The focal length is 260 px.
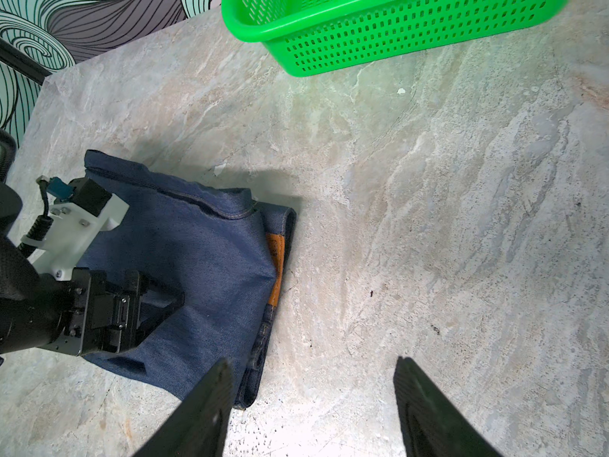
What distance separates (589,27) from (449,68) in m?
0.120

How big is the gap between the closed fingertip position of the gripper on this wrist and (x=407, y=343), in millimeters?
162

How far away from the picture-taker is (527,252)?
0.207 metres

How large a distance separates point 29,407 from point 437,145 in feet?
1.998

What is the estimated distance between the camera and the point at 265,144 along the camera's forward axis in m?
0.336

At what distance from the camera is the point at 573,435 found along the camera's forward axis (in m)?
0.173

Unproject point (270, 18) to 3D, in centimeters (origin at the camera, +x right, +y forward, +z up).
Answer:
(-4.4, 33.1, 25.4)

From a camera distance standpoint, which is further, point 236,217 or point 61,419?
point 61,419

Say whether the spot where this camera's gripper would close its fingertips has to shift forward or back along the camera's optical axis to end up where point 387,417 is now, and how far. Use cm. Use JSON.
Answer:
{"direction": "forward", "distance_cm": 12.0}

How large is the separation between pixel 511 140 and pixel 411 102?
0.103 meters

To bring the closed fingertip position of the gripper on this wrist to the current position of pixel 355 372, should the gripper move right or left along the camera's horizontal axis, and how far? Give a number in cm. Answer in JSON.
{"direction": "right", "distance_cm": 4.4}

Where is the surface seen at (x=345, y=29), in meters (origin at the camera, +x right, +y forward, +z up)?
(0.042, 0.256, 0.189)

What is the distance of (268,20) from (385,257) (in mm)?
313

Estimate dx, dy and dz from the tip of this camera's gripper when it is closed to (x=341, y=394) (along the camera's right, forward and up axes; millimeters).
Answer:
(32, 137, -90)

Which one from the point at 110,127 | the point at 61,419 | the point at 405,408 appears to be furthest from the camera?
the point at 110,127

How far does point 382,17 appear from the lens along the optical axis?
0.240 metres

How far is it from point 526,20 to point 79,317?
476 mm

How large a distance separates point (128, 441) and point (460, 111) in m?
0.494

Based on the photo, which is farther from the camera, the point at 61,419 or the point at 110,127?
the point at 110,127

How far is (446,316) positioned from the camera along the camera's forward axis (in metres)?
0.217

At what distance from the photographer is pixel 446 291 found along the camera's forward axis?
0.727ft

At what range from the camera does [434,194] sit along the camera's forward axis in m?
0.246

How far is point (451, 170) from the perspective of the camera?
245 millimetres

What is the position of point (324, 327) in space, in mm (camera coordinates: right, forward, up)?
(21, 251, -90)

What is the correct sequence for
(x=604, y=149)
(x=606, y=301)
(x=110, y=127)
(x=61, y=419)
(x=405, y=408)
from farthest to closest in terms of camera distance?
(x=110, y=127)
(x=61, y=419)
(x=604, y=149)
(x=606, y=301)
(x=405, y=408)

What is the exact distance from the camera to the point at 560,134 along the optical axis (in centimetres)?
21.9

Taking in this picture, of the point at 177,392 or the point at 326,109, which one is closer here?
the point at 177,392
